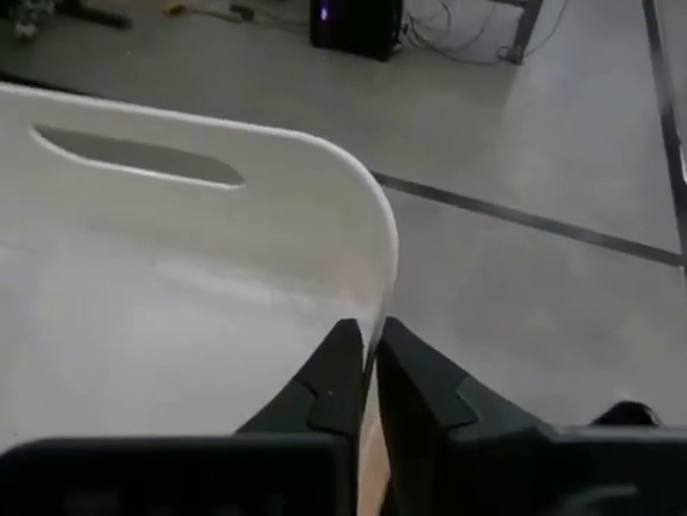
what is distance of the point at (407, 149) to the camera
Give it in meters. 2.02
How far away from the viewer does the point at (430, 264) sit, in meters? 1.59
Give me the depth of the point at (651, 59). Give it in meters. 2.72
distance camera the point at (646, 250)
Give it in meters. 1.71
